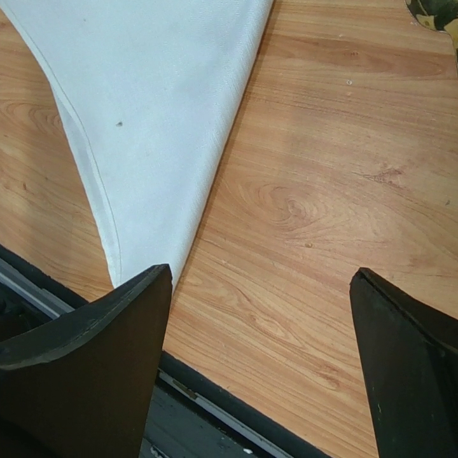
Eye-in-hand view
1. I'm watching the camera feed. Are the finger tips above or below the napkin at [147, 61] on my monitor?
below
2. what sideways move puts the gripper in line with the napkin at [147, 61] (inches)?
left: 3.5 inches
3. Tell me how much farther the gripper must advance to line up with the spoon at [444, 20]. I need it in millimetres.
134 millimetres
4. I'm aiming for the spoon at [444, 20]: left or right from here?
right
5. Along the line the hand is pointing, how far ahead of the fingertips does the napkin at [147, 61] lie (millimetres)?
225 millimetres
